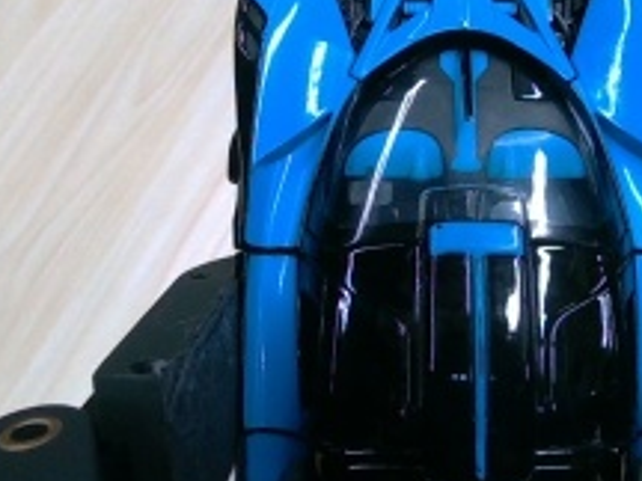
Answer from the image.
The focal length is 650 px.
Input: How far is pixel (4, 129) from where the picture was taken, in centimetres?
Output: 27.9 centimetres
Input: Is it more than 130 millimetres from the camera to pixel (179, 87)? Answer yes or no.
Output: Yes
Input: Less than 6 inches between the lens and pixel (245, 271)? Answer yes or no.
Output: Yes
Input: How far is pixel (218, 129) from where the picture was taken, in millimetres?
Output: 257 millimetres
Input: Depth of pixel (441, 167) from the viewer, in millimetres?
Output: 79 millimetres
